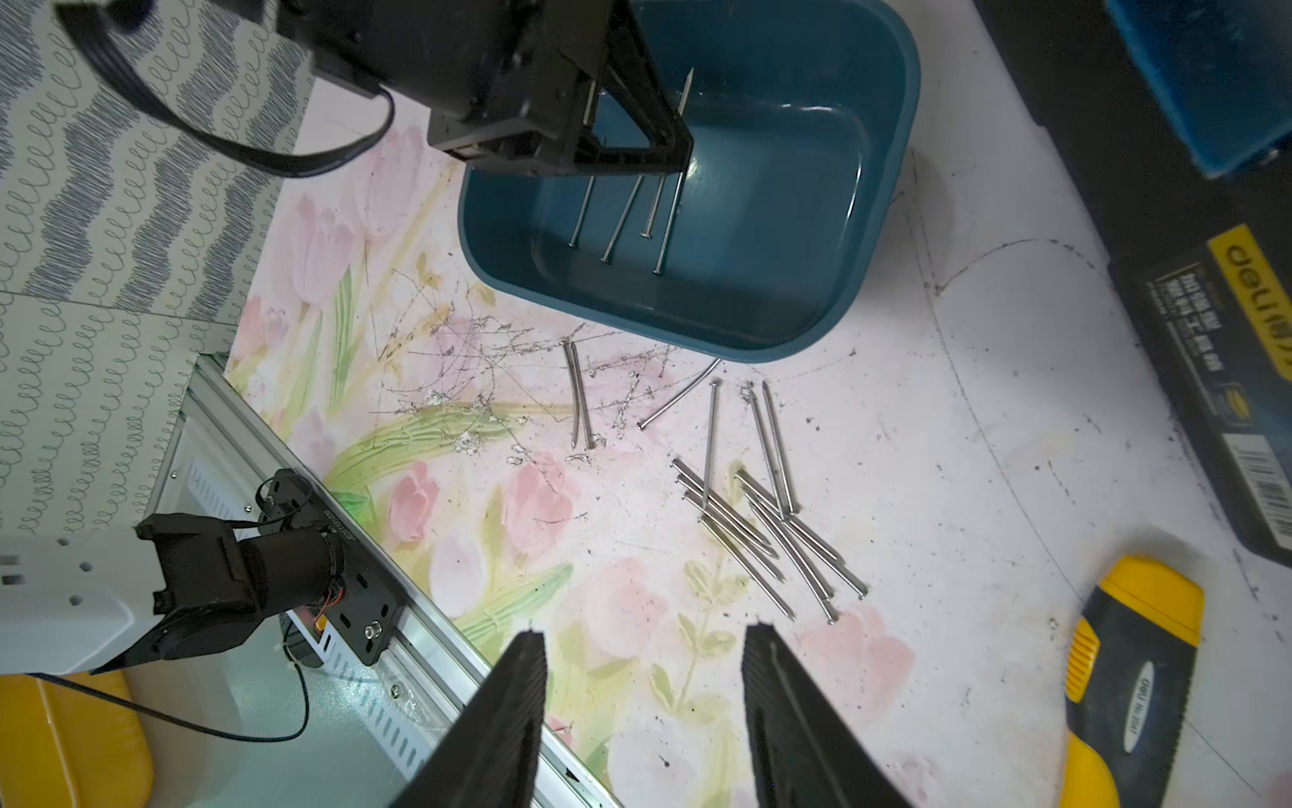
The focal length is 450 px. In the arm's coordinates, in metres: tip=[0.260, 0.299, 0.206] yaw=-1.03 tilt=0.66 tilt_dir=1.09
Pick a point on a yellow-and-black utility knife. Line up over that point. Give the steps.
Yellow-and-black utility knife: at (1134, 686)
Going straight down, the gripper lands at: (762, 514)
Offset right in the picture ≈ 0.154 m
Offset up in the picture ≈ -0.054 m
Picture right, in the arm's axes = (cos(yaw), sin(yaw)) = (cos(-1.03), sin(-1.03)) = (0.515, -0.857)
Picture up, in the arm's axes = (-sin(yaw), cos(yaw)) = (0.857, 0.515)
Move = offset right × picture right + offset up × picture up = 0.154 × (0.515, -0.857) + (-0.054) × (0.857, 0.515) = (0.033, -0.160) m
Goal = tip + move = (0.260, 0.299) + (0.033, -0.160) = (0.293, 0.139) m
Length of the move = √(0.033² + (-0.160)²) = 0.163 m
Lined up to begin with (within 0.02 m)? 0.163 ≥ 0.02, so no
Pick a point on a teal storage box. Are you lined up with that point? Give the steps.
Teal storage box: at (888, 174)
Going straight down, the gripper lands at: (762, 514)
Offset right in the picture ≈ 0.065 m
Offset up in the picture ≈ 0.147 m
Picture right, in the arm's axes = (cos(yaw), sin(yaw)) = (cos(-1.03), sin(-1.03)) = (0.515, -0.857)
Picture up, in the arm's axes = (-sin(yaw), cos(yaw)) = (0.857, 0.515)
Move = offset right × picture right + offset up × picture up = 0.065 × (0.515, -0.857) + 0.147 × (0.857, 0.515) = (0.159, 0.020) m
Goal = tip + move = (0.260, 0.299) + (0.159, 0.020) = (0.419, 0.319) m
Length of the move = √(0.159² + 0.020²) = 0.160 m
Lined up (within 0.02 m)? 0.160 ≥ 0.02, so no
